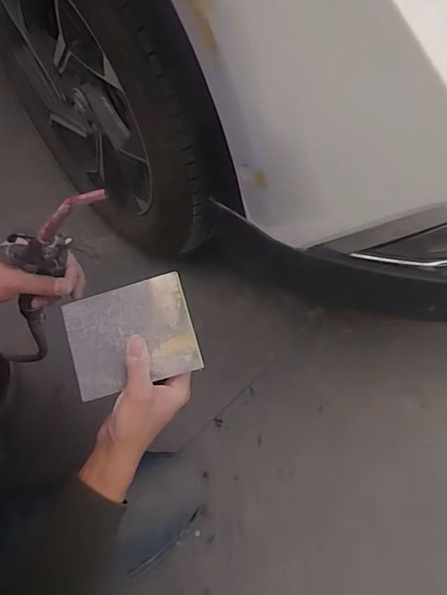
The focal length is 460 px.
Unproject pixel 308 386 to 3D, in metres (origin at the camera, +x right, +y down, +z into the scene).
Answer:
(0.186, 0.195, 0.996)

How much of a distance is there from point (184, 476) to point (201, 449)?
14.3 cm

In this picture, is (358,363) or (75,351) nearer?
(75,351)

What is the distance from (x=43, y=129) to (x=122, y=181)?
1.016ft

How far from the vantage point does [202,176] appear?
0.71 metres

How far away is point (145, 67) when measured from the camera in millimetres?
633

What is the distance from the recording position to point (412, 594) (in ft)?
2.46

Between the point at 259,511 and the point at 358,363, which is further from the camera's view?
the point at 358,363

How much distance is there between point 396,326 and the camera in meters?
1.04

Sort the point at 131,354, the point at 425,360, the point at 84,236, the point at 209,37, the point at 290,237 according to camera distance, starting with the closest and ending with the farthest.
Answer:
1. the point at 131,354
2. the point at 209,37
3. the point at 290,237
4. the point at 425,360
5. the point at 84,236

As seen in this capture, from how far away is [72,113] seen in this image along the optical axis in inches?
37.95

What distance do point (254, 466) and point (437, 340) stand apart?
496mm

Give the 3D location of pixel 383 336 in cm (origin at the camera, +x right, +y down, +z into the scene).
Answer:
(36.3, 9.0, 103.4)

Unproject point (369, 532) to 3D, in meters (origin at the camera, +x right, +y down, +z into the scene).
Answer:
(0.278, 0.448, 0.868)

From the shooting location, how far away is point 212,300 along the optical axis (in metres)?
1.02

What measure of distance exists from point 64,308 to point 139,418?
0.437 ft

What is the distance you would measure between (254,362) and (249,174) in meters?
0.54

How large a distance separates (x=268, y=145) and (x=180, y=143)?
0.686 ft

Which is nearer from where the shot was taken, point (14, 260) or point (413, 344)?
point (14, 260)

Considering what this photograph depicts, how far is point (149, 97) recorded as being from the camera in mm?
669

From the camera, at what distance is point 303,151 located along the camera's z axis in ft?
1.70

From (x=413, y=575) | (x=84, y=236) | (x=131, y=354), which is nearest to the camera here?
(x=131, y=354)

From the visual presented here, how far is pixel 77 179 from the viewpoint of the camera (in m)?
1.16
